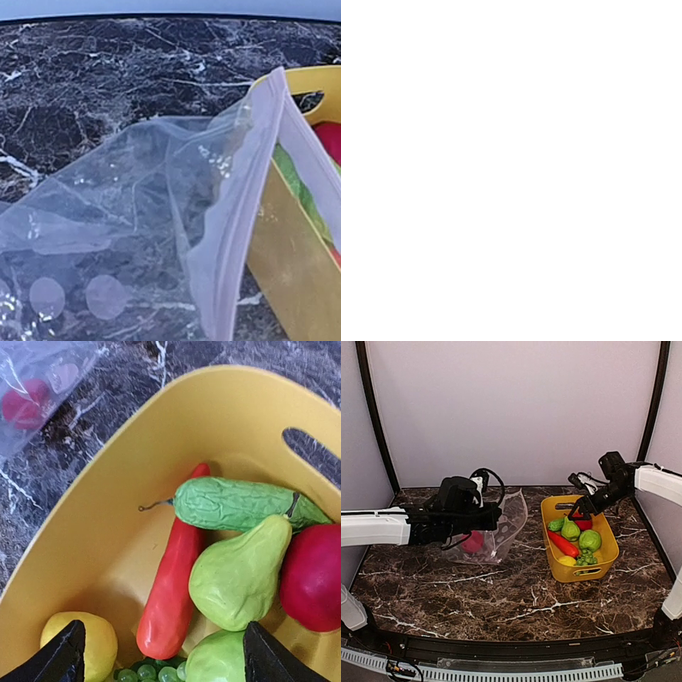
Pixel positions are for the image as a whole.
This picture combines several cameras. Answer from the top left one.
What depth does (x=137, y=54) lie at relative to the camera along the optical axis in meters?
0.469

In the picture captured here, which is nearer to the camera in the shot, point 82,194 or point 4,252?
point 4,252

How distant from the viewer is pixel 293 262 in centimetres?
27.9

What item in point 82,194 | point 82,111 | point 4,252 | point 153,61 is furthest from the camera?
point 153,61

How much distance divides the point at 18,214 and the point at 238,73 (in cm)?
32.2

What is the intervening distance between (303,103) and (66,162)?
0.237 m

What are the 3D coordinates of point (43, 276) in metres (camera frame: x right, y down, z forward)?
(-0.091, 0.075, 0.279)

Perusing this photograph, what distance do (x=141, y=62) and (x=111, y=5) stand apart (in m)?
0.120

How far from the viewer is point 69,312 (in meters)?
0.270

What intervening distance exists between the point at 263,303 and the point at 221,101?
0.764 feet

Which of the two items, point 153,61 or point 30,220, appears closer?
point 30,220

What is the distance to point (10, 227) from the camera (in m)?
0.290

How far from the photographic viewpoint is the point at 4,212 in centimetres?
30.0

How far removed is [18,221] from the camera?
0.294m

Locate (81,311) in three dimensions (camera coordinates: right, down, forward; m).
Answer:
(-0.063, 0.097, 0.272)

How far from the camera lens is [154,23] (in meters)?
0.514

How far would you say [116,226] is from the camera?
307 millimetres
